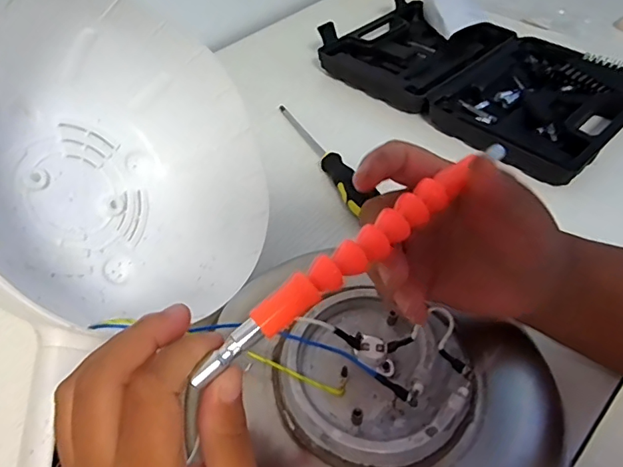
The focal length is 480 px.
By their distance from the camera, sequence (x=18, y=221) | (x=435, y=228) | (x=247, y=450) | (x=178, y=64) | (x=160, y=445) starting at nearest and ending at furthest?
1. (x=160, y=445)
2. (x=247, y=450)
3. (x=435, y=228)
4. (x=18, y=221)
5. (x=178, y=64)

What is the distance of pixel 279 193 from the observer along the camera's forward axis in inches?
19.61

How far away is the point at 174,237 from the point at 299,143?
0.183m

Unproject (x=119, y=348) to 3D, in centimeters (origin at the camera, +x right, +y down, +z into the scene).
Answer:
(-7.2, 4.3, 17.9)

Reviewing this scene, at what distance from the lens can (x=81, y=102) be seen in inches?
15.95

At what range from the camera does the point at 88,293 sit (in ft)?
1.243

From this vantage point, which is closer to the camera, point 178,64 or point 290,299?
point 290,299

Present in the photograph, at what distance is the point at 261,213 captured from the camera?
0.407 metres

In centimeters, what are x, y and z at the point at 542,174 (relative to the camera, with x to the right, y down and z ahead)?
(22.6, -5.9, 48.8)

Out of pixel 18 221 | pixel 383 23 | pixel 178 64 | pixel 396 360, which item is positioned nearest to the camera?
pixel 396 360

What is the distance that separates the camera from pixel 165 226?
0.446 metres

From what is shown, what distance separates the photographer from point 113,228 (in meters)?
0.410

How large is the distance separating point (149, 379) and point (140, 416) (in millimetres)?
12

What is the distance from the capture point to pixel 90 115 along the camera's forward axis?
16.34 inches

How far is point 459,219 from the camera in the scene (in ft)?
0.812

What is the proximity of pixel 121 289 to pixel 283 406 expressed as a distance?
0.203 m

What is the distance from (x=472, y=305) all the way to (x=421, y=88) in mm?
357

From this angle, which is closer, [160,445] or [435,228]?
[160,445]

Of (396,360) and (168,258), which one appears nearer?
(396,360)

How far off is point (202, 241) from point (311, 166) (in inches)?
5.76

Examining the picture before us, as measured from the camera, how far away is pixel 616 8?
782 mm

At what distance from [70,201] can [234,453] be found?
0.933 ft

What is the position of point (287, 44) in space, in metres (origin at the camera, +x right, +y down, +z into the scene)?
(-0.037, -0.280, 0.704)
